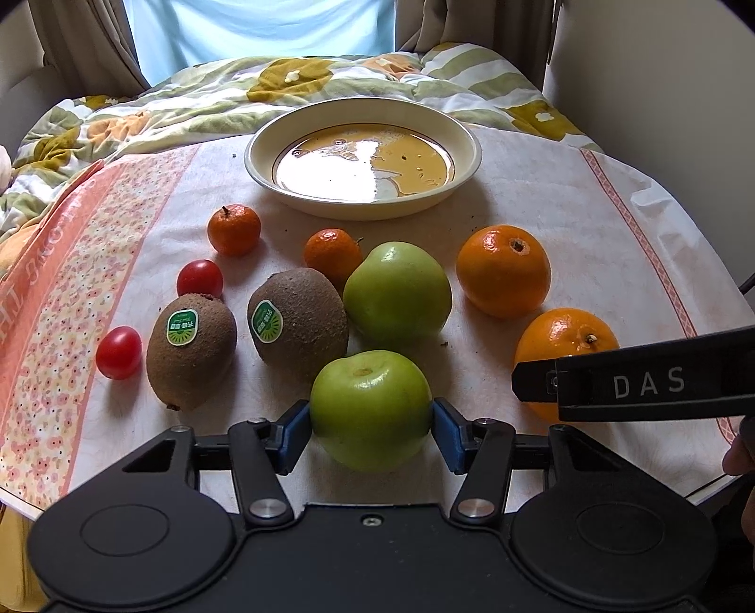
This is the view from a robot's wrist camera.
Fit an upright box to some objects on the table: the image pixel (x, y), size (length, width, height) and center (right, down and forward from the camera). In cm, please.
brown kiwi: [183, 375]; [6.1, 4.3, 3.7]; [-9.9, 2.7, 17.3] cm
large orange: [503, 270]; [5.0, 4.8, 4.4]; [7.4, -1.6, 20.2] cm

